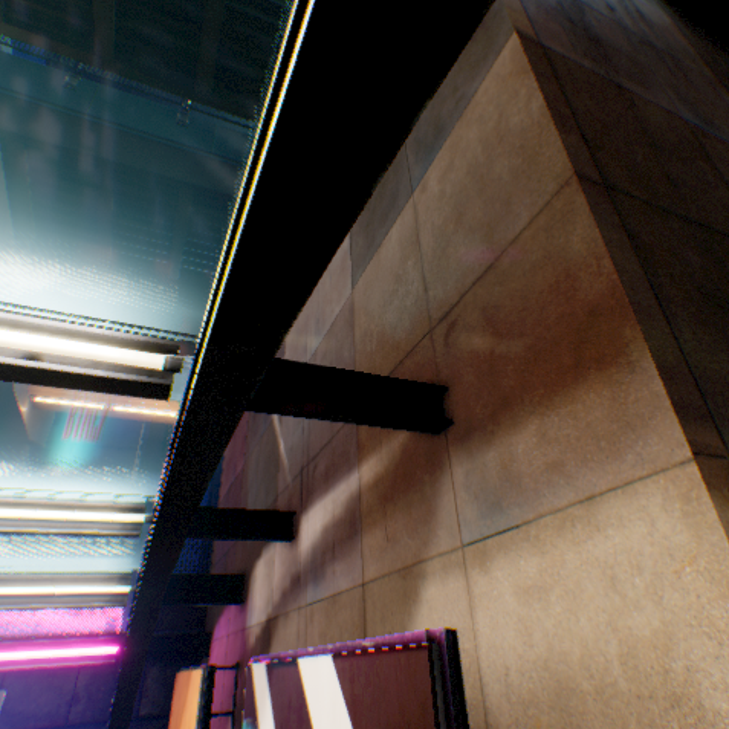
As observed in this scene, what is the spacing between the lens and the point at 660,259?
2358mm

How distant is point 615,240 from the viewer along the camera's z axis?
2256 mm

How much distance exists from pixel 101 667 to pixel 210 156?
38.1 feet

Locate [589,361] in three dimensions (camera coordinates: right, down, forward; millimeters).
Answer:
(1021, -17, 2173)

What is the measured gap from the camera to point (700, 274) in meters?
2.46

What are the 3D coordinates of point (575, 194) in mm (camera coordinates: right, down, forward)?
(1078, -867, 2409)

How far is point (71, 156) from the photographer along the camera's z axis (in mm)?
11038

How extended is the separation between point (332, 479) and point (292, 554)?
1.49 metres

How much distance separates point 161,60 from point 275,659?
427 inches

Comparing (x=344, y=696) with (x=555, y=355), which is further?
(x=555, y=355)

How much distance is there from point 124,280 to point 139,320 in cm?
115

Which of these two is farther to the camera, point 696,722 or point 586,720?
point 586,720

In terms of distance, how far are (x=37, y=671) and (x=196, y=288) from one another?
30.9ft

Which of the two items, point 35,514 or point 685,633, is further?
point 35,514

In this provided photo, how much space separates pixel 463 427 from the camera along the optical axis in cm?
303

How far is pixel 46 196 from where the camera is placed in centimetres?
1229

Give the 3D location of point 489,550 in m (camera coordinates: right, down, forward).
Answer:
(0.67, 0.99, 2.63)

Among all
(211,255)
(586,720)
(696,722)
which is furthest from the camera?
(211,255)

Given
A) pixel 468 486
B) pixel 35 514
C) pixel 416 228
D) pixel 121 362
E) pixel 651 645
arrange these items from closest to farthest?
pixel 651 645
pixel 121 362
pixel 468 486
pixel 416 228
pixel 35 514

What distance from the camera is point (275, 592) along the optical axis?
641cm

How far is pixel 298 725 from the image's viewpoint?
240 centimetres

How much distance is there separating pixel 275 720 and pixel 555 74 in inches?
166

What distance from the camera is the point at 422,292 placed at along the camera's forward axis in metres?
3.86
